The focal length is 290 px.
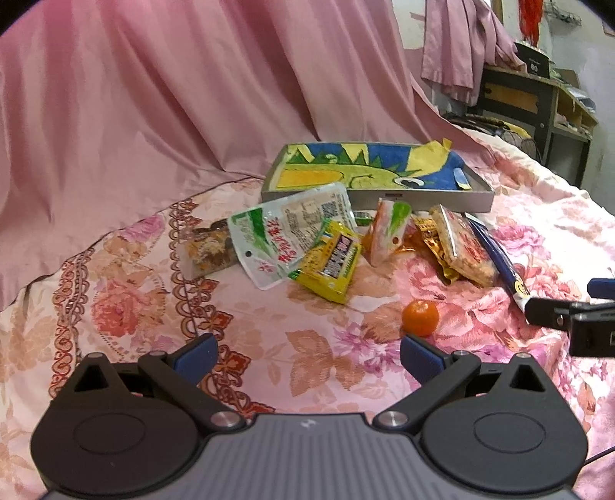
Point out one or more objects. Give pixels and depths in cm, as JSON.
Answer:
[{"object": "grey box", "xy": [423, 200], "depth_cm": 37.6}]

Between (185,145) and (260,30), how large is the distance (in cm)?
30.0

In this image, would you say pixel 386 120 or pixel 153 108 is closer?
pixel 153 108

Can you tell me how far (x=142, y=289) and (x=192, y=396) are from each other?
26.7 cm

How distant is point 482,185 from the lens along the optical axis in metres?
0.40

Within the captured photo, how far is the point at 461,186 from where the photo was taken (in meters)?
0.43

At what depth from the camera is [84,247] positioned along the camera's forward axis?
1.082ft

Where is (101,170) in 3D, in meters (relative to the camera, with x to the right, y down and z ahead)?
(-0.402, -0.187, 0.420)

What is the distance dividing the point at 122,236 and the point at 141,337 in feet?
0.62

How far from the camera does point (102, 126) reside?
0.40m

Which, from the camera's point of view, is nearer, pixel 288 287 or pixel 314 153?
pixel 288 287

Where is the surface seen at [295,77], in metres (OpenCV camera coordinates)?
(-0.029, -0.405, 0.513)

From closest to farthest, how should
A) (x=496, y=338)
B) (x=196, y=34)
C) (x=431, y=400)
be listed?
(x=431, y=400), (x=496, y=338), (x=196, y=34)

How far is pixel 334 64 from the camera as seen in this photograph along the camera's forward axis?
19.23 inches

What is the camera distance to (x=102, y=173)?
16.56 inches

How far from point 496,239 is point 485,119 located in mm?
544

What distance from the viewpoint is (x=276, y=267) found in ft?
1.02

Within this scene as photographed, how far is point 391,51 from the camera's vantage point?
1.560ft
